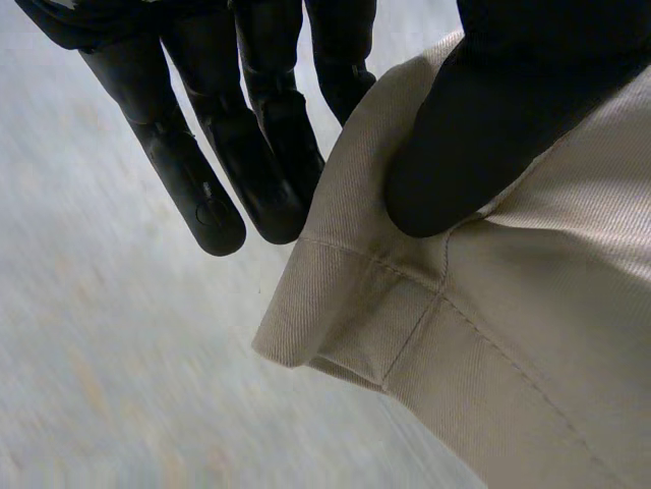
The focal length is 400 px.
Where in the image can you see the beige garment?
[488,336]

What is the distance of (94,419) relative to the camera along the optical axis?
53.8 cm

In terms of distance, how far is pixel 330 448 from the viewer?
577 mm

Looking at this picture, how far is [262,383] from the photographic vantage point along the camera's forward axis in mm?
594

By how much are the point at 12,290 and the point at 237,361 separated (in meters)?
0.35

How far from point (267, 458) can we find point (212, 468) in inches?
2.94

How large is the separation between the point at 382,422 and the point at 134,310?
1.354 feet

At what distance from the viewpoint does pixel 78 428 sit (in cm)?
53.2

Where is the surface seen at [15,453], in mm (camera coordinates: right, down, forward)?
(-399, 264, 509)

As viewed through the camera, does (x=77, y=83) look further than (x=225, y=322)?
Yes

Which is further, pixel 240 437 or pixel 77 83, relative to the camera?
pixel 77 83

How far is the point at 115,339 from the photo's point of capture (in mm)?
581

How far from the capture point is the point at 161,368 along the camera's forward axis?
1.895 feet

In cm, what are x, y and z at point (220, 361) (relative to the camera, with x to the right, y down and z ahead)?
(-15.9, 16.9, 59.6)

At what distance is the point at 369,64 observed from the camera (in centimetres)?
88.6

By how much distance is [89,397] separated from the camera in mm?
547

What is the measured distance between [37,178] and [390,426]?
2.279ft
